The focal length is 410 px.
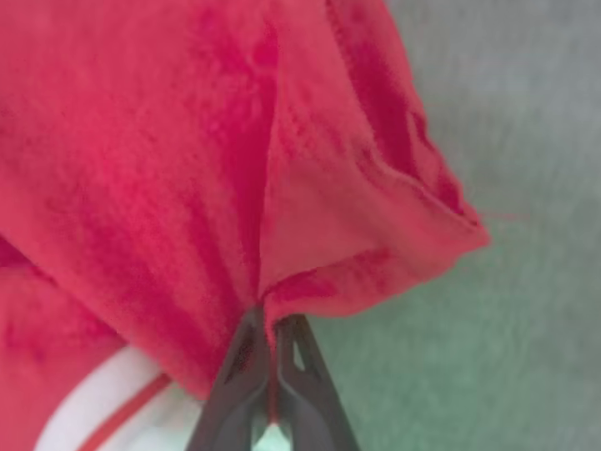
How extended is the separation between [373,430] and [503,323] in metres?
0.051

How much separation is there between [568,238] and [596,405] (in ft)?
0.162

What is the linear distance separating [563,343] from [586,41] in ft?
0.264

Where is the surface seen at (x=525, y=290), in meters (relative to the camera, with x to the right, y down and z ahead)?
(0.062, 0.018, 0.119)

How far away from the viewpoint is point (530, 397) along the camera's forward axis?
12.2cm

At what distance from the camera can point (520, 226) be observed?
0.117 metres

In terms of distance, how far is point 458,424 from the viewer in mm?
126

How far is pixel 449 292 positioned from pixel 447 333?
13 mm

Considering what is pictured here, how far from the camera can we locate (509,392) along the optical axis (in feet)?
0.404

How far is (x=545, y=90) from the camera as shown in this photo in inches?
4.52

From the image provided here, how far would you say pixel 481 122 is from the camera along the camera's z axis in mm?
117

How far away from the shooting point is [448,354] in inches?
4.86

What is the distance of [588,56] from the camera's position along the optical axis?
0.113m

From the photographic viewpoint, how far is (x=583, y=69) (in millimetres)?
114

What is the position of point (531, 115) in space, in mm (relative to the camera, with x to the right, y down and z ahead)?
(61, -29, 115)

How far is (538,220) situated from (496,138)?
0.025 metres

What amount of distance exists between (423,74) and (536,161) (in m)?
0.038

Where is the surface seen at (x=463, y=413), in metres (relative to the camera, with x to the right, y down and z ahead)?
(0.049, 0.056, 0.126)
